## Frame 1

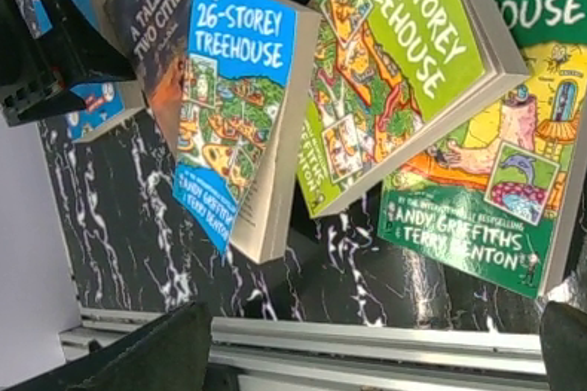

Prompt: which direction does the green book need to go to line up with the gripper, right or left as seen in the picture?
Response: Left

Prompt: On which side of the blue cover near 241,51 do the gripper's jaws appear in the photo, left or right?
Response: Right

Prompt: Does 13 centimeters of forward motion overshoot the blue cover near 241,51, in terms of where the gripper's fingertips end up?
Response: No

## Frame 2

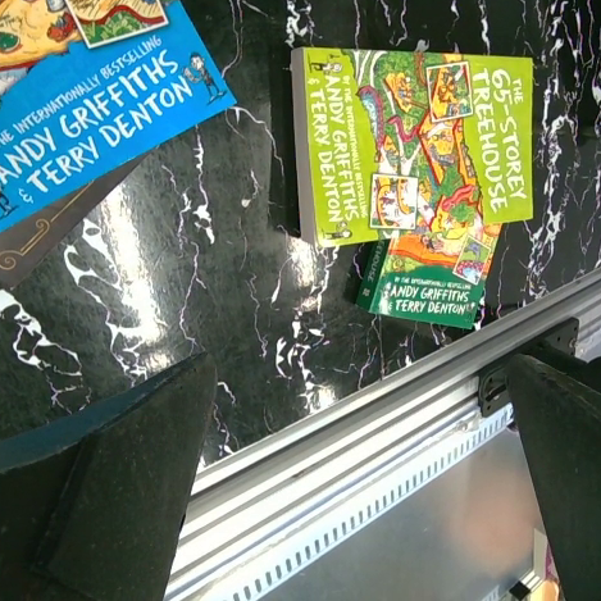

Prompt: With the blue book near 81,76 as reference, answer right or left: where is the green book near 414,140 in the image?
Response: Right

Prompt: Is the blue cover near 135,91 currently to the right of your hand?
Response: No

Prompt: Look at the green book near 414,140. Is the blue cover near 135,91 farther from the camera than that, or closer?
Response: Closer

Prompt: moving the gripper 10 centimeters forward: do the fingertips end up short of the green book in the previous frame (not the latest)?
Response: Yes

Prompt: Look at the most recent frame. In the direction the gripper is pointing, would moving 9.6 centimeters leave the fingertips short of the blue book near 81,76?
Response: Yes

